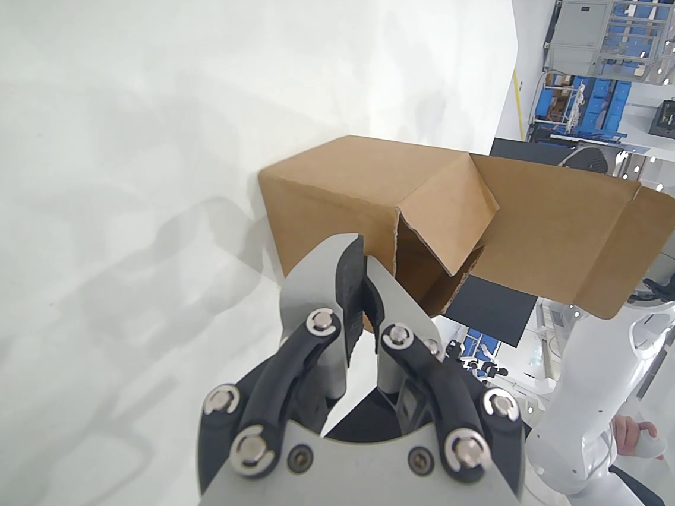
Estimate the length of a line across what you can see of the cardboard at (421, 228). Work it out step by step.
True size ≈ 20.2 cm
Opposite edges: (265, 204), (650, 265)
Size in pixels = √((650 - 265)² + (265 - 204)²) = 390 px
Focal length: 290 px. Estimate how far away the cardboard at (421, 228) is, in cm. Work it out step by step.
Distance = focal length × true size / size in pixels = 290 × 20.2 / 390 = 15.0 cm
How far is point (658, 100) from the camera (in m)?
5.241
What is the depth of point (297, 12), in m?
0.134
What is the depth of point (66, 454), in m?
0.105
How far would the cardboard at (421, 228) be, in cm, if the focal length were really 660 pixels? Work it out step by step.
Distance = focal length × true size / size in pixels = 660 × 20.2 / 390 = 34.2 cm
